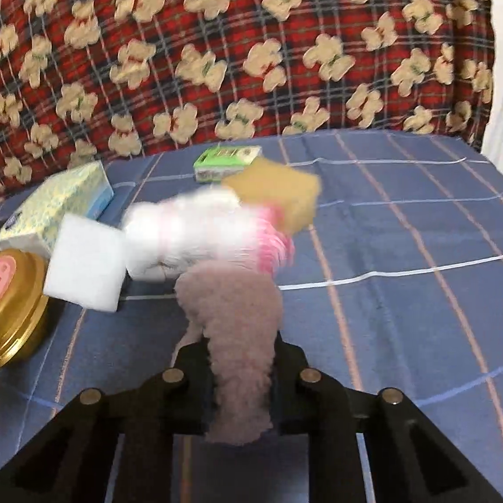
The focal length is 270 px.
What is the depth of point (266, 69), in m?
0.33
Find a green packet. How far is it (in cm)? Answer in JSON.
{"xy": [226, 160], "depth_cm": 28.3}
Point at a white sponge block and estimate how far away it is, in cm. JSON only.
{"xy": [85, 265], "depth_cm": 16.2}
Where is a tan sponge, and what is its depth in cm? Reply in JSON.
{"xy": [274, 195], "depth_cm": 19.0}
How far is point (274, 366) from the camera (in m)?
0.08
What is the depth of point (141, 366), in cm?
14.7
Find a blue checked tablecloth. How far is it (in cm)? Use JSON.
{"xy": [412, 258], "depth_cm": 18.0}
